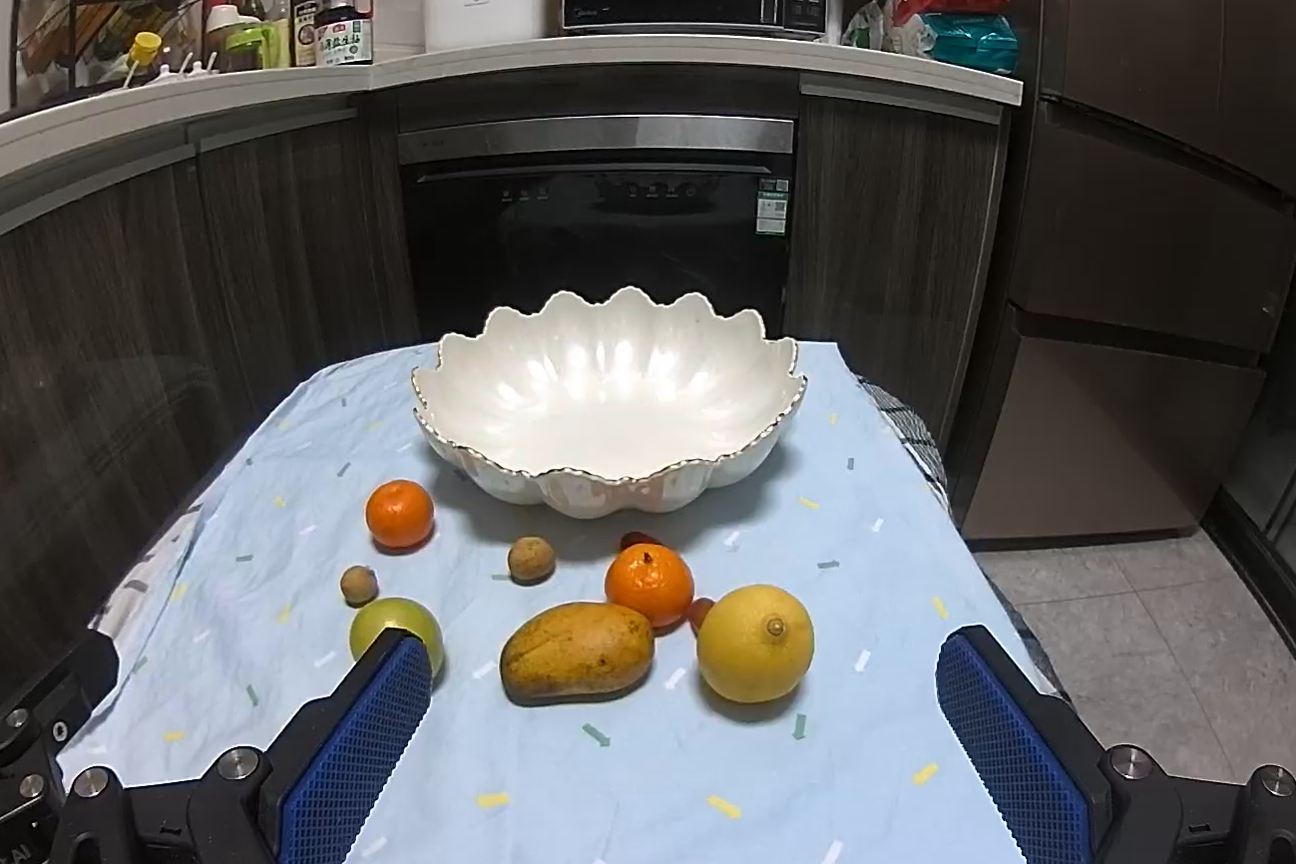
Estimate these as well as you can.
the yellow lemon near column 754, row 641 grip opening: 5.1 cm
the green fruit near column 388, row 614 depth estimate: 26.3 cm
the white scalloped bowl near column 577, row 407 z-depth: 51.0 cm
